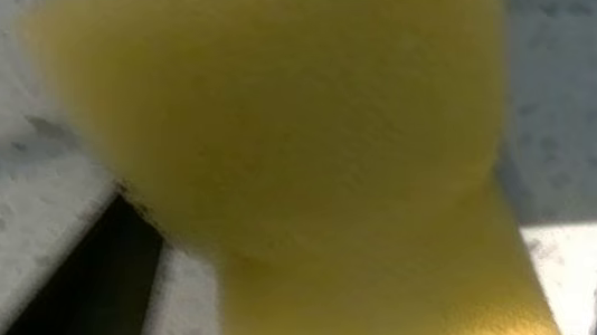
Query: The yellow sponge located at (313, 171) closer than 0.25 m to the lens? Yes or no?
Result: yes
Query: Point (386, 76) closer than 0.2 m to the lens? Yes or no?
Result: yes
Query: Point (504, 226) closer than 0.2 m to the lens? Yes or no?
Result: yes
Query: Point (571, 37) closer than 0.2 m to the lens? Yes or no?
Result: yes
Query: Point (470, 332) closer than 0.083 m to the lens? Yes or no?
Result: no
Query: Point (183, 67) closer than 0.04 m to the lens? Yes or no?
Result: no
